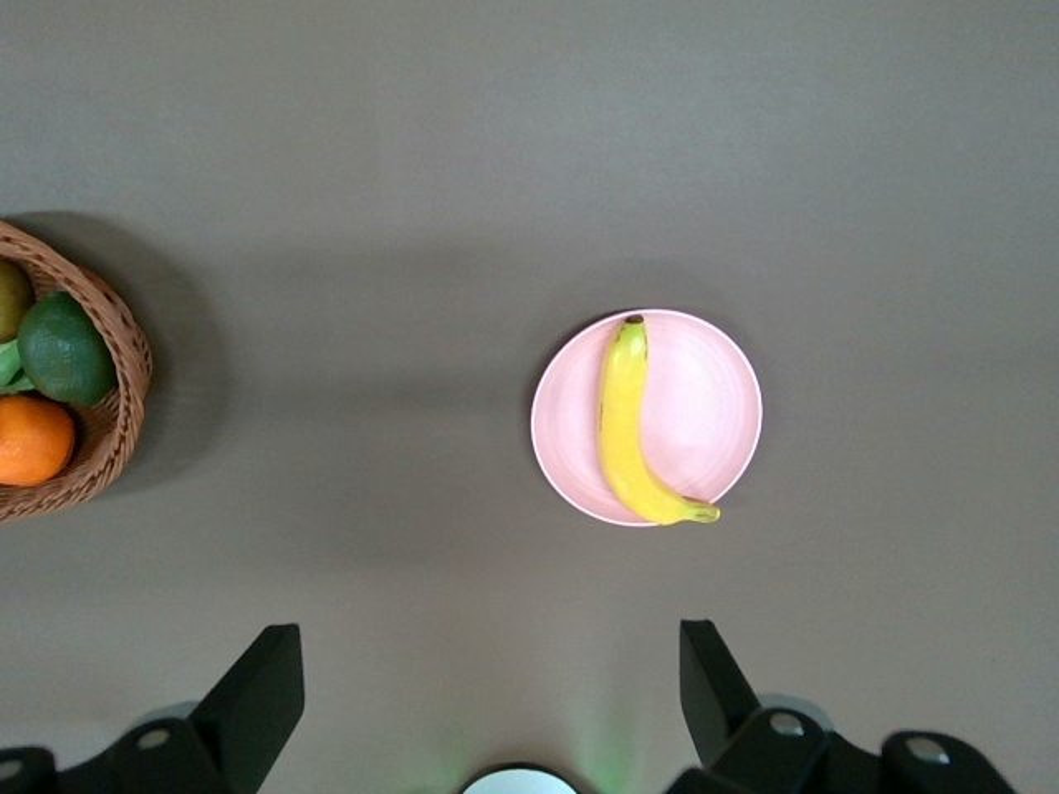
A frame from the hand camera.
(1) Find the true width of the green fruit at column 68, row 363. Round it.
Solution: 6 cm
